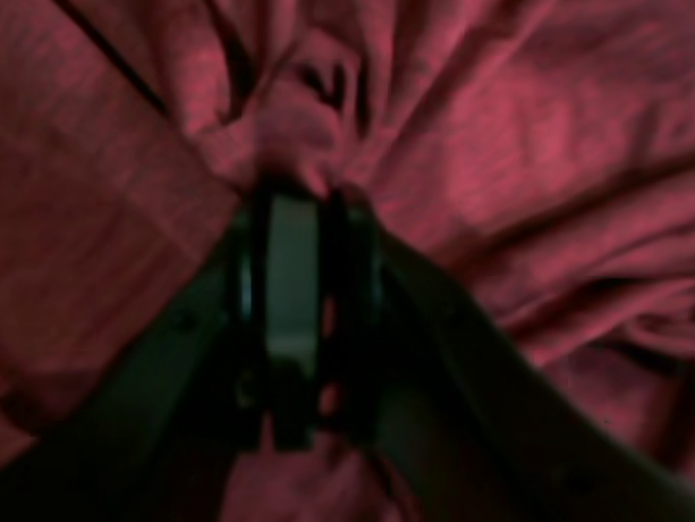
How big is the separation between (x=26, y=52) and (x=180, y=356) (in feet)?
0.298

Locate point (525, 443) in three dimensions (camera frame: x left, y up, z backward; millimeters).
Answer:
(-17, -18, -62)

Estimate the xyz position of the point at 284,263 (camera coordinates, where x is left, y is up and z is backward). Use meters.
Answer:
(0.010, 0.000, -0.095)

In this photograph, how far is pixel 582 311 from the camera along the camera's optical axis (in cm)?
15.7

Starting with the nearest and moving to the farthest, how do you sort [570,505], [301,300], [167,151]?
[570,505] → [301,300] → [167,151]

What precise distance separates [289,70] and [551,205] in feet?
0.233

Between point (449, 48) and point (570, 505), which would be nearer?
point (570, 505)

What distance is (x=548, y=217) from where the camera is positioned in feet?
0.504

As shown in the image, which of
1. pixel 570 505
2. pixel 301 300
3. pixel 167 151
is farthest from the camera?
pixel 167 151

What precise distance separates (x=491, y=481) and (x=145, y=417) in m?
0.036

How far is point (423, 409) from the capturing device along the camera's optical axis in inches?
3.14

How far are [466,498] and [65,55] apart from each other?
117 mm

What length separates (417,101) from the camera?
0.141 m

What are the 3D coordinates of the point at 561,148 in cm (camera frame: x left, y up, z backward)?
(-5.1, 2.7, -15.2)

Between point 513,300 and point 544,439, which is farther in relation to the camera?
point 513,300

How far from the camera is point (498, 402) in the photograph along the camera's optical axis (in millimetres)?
68

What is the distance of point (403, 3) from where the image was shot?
5.44 inches

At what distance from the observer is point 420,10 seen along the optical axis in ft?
0.450

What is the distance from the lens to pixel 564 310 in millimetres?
158

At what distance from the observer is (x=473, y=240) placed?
0.495 feet

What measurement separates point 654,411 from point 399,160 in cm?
9.9

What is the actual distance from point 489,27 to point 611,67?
0.033 metres
